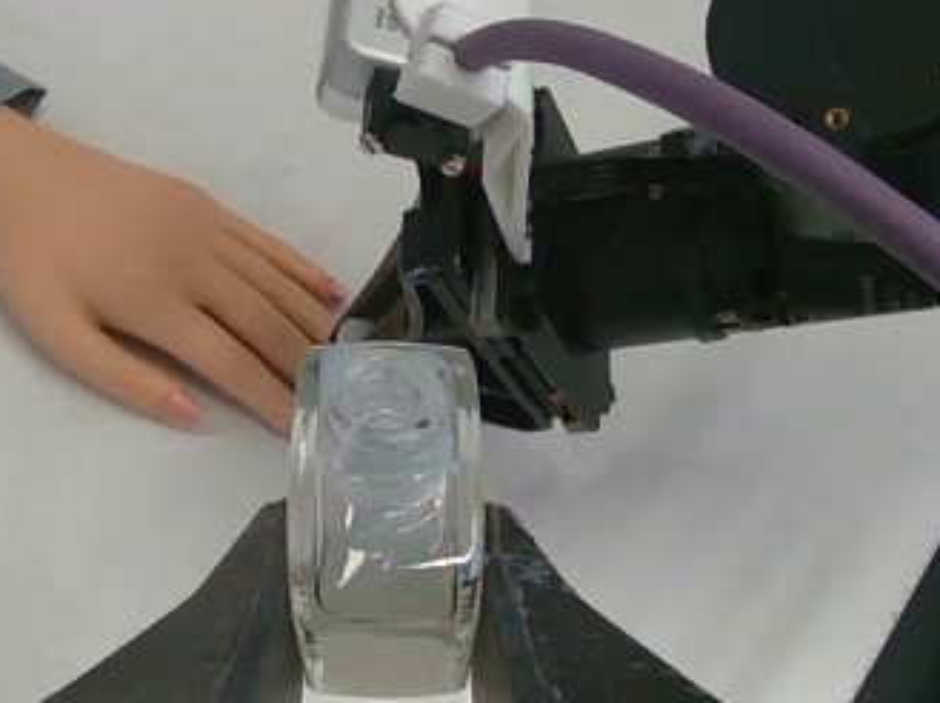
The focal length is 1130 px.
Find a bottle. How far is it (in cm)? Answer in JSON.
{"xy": [387, 512], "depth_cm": 12.1}
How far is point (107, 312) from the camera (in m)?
0.406
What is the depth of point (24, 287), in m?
0.404
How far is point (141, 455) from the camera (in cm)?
41.2
